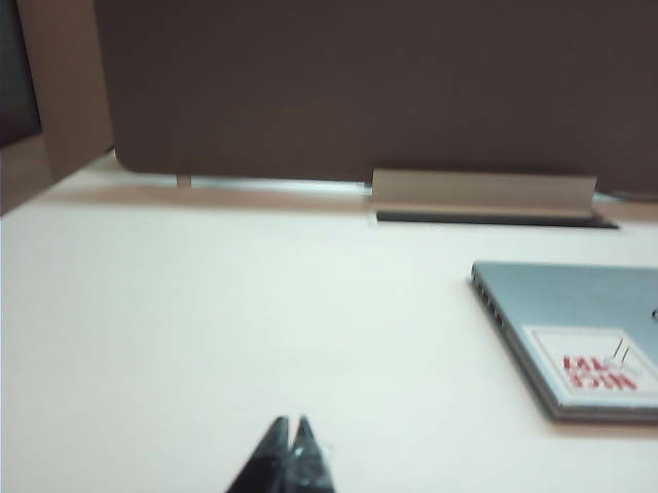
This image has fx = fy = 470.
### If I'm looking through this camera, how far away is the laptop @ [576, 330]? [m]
0.415 m.

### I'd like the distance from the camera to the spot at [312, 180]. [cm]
79.6 cm.

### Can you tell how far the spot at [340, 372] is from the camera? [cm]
37.8 cm.

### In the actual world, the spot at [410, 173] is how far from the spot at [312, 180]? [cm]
16.7 cm.

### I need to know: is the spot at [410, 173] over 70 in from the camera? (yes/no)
No.

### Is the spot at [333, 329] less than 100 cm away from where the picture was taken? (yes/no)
Yes.

